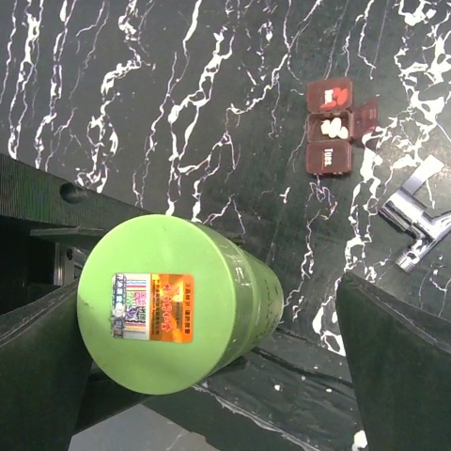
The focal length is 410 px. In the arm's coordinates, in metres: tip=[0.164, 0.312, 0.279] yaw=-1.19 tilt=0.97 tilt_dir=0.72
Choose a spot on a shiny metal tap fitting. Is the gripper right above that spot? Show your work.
Shiny metal tap fitting: pixel (401, 210)
Going straight down, the gripper lands at: (219, 281)
Offset right in the image ≈ 0.055 m
Offset up in the image ≈ 0.037 m
Image right, in the arm's axes = (cos(yaw), sin(yaw)) = (cos(-1.19), sin(-1.19)) = (0.372, -0.928)
Image up, in the arm's axes = (-sin(yaw), cos(yaw)) = (0.928, 0.372)
Move = offset right × image right + offset up × image up = 0.055 × (0.372, -0.928) + 0.037 × (0.928, 0.372) = (0.055, -0.037) m
Target = tip + move = (0.164, 0.312) + (0.055, -0.037) = (0.219, 0.275) m
Distance to move = √(0.055² + (-0.037)²) = 0.066 m
Lined up (within 0.02 m)? 0.066 ≥ 0.02, so no
